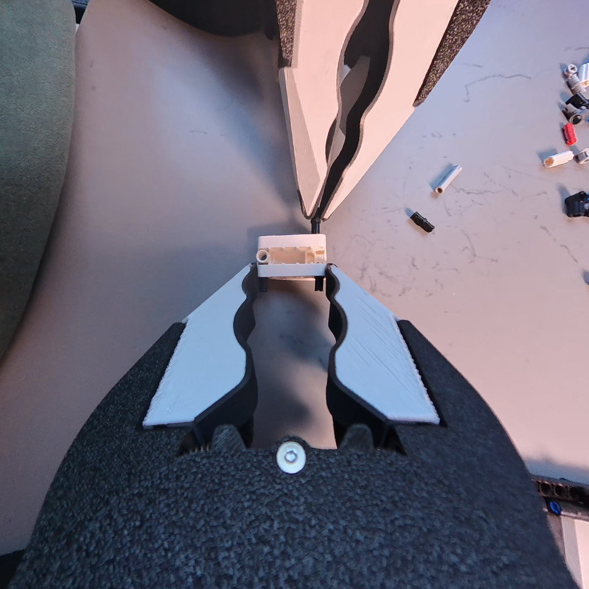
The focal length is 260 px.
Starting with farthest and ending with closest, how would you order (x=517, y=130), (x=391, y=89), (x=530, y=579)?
(x=517, y=130), (x=391, y=89), (x=530, y=579)

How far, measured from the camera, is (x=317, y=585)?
0.038 m

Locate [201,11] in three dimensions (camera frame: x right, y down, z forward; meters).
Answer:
(-0.062, -0.189, 0.169)

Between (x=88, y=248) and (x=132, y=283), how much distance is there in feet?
0.109

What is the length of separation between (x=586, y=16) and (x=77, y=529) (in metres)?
0.419

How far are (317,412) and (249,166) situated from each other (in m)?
0.157

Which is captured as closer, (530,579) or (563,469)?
(530,579)

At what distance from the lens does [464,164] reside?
178 millimetres

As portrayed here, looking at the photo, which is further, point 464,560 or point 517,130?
point 517,130

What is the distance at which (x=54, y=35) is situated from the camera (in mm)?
145

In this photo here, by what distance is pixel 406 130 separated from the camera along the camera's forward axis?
179mm

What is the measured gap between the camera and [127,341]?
0.143m

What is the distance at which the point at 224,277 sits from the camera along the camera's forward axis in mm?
153

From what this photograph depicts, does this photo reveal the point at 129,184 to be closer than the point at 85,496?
No

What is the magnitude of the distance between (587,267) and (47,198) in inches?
13.07

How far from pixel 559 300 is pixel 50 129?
31.7cm

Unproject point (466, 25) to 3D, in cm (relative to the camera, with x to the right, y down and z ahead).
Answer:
(6.9, -10.8, 10.2)

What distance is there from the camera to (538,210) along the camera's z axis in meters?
0.177

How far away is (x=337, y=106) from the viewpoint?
109 millimetres

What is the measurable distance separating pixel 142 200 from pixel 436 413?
18.0 centimetres

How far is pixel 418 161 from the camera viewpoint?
175 mm

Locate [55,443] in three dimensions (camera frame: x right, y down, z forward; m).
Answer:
(-0.123, 0.077, 0.132)

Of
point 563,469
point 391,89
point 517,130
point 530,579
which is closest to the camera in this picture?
point 530,579
